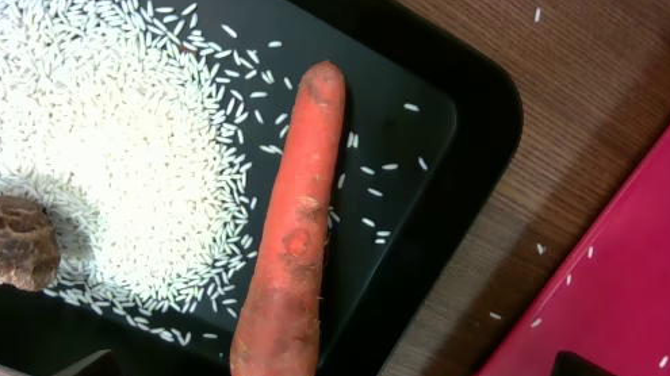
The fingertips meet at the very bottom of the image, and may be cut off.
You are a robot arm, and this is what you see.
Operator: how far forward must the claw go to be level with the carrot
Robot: Approx. 9.0 centimeters
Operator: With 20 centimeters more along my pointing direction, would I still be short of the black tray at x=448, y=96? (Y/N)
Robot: N
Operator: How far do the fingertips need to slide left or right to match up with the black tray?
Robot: Right: 4.8 centimeters
